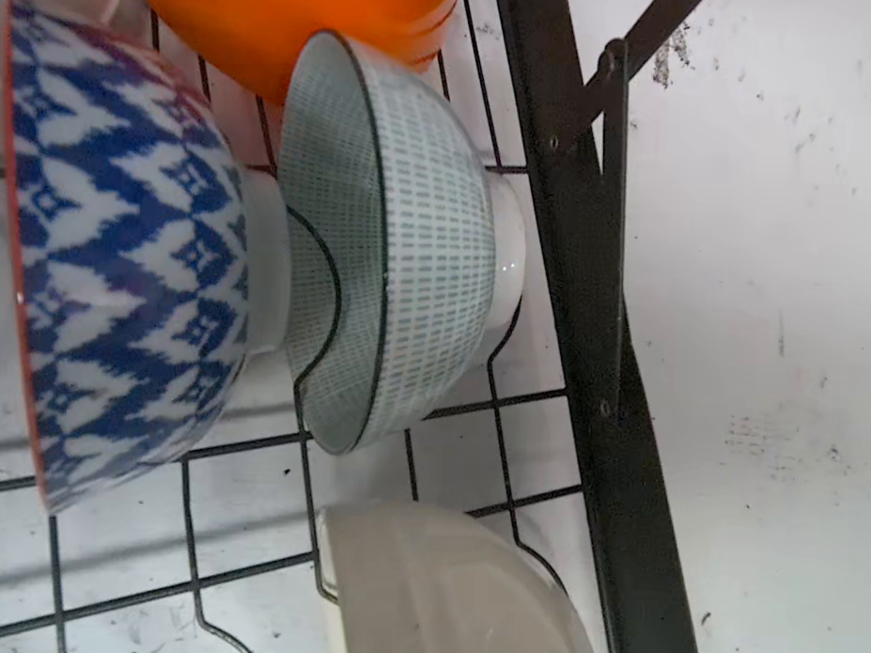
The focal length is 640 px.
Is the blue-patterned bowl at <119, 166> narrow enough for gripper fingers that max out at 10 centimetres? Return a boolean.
true
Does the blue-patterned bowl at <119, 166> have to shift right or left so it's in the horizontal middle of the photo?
right
